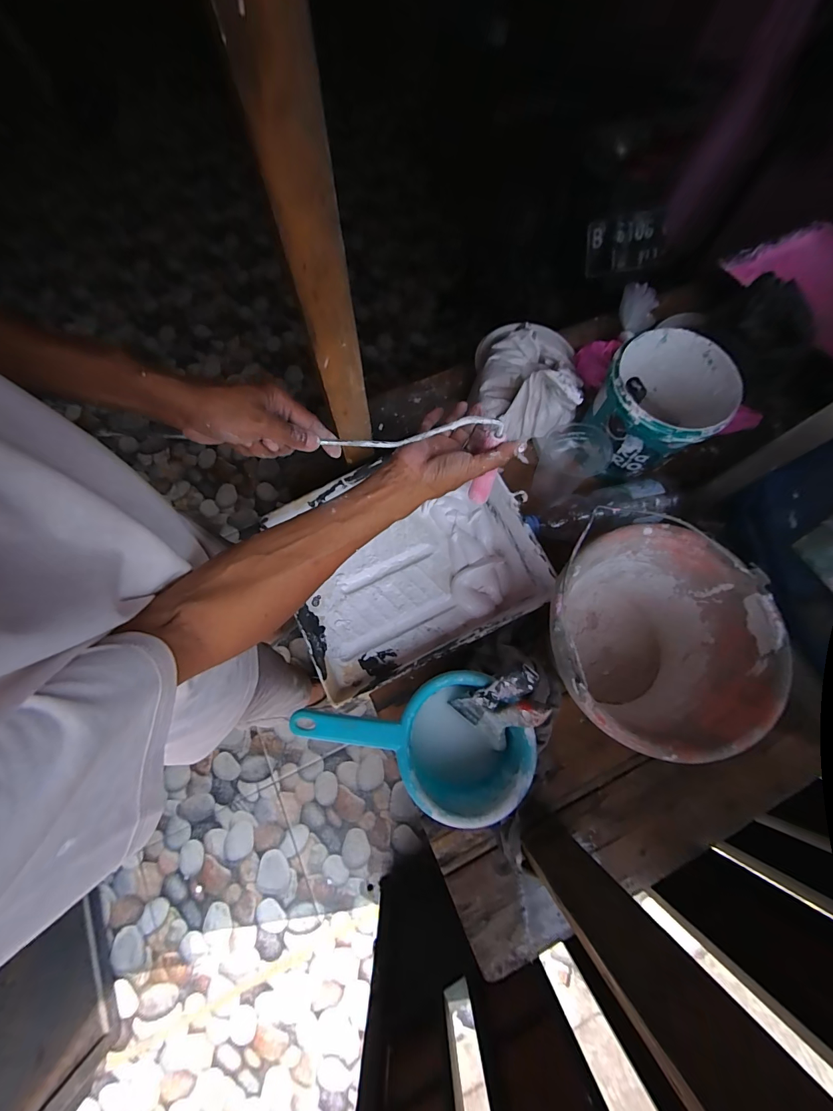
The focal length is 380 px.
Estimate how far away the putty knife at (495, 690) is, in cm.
41.9
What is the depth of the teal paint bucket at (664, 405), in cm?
56.4
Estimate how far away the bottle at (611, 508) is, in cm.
57.0
